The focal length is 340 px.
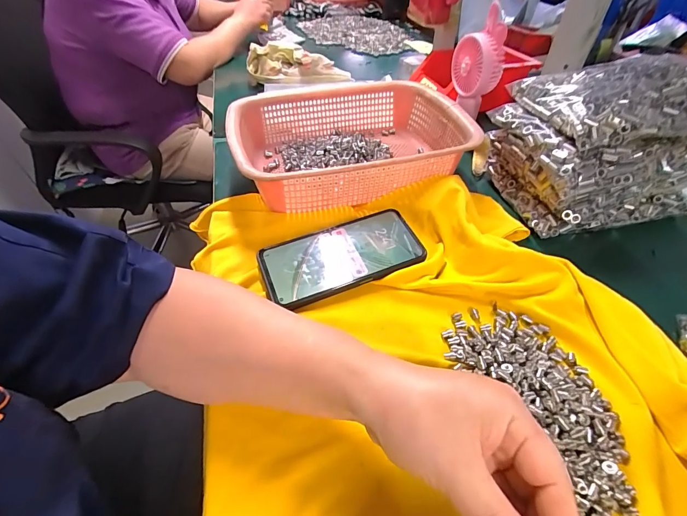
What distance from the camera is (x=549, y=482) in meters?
0.151

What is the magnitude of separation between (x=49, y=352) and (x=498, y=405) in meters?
0.236

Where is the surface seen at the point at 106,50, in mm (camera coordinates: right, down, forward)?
(-539, -471, 778)

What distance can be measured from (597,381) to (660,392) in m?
0.041

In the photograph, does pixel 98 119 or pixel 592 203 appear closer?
pixel 592 203

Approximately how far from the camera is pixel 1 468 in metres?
0.158

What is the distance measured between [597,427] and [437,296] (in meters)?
0.151

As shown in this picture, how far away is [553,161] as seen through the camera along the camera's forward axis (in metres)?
0.342

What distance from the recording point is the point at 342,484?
0.228 meters

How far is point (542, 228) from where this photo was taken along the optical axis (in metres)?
0.384

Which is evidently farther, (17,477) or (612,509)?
(612,509)

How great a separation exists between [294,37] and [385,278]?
3.208ft

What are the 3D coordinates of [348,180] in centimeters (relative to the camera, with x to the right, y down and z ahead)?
(0.5, -8.5, 37.8)

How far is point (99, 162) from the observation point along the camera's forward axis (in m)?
1.026

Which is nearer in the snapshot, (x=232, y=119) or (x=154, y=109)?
(x=232, y=119)

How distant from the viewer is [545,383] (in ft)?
0.860

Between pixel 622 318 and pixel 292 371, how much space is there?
0.955 feet

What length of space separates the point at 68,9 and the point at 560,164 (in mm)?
988

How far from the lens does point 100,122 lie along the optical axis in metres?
0.898

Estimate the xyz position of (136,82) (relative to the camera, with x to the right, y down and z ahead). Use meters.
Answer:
(-0.504, -0.427, 0.831)

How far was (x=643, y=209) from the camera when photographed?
1.324 feet

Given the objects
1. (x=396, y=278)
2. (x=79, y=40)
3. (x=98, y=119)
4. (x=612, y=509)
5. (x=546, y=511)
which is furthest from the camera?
(x=98, y=119)

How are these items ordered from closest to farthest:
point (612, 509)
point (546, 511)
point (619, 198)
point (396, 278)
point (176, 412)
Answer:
1. point (546, 511)
2. point (612, 509)
3. point (396, 278)
4. point (619, 198)
5. point (176, 412)
